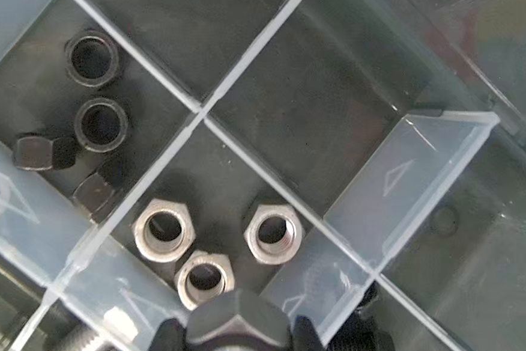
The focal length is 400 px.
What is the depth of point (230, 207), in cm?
17.7
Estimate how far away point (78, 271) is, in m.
0.12
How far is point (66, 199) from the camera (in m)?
0.17
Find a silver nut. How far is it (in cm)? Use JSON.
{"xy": [161, 229], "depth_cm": 17.3}
